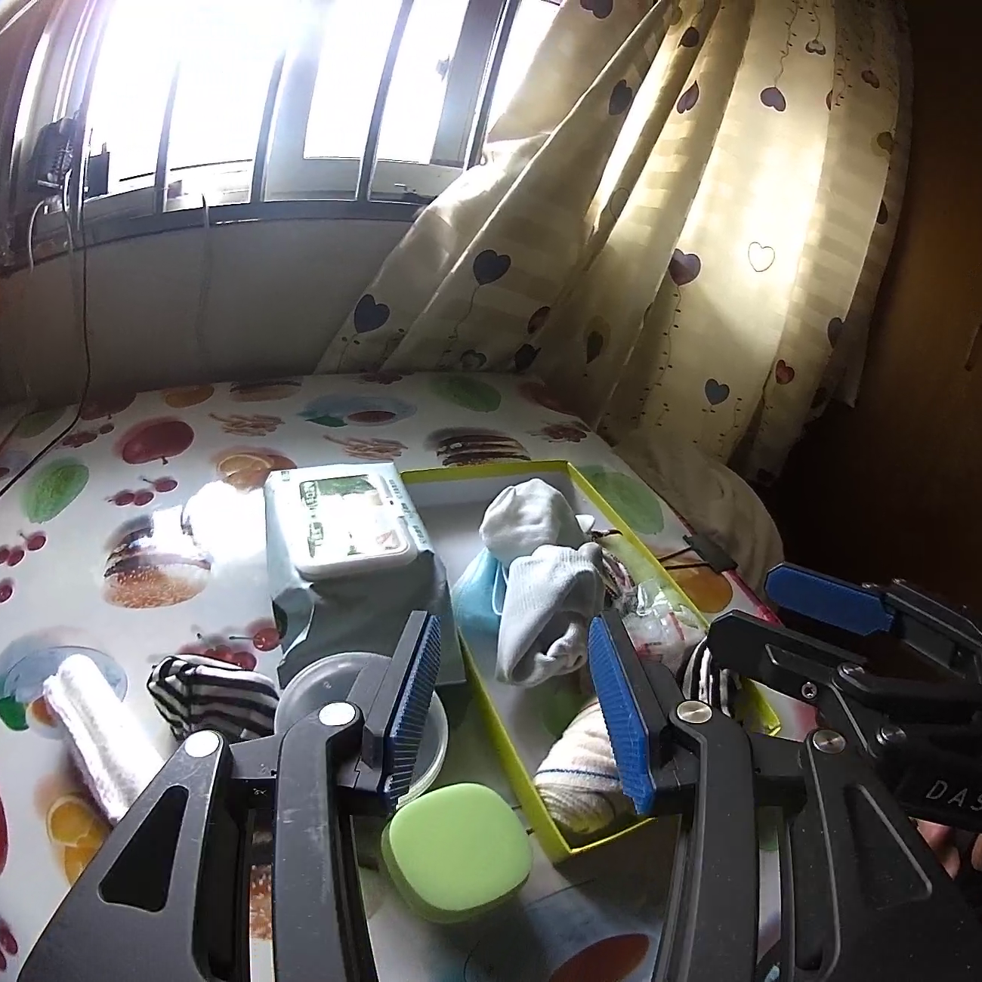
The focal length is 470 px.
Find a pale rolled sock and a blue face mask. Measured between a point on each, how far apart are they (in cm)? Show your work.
Pale rolled sock: at (532, 514), depth ≈ 29.7 cm
Blue face mask: at (478, 594), depth ≈ 27.4 cm
Gap across the image ≈ 5.8 cm
Depth gap = 29.7 − 27.4 = 2.3 cm
Straight-line distance = √(gap across the image² + depth gap²) = √(5.8² + 2.3²) = 6.2 cm
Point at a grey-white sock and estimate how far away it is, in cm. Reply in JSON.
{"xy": [551, 612], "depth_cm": 23.0}
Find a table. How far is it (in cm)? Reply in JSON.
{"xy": [158, 483], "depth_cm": 32.3}
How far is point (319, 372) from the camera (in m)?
0.562
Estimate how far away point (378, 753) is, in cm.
7.2
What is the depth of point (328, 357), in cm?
55.2
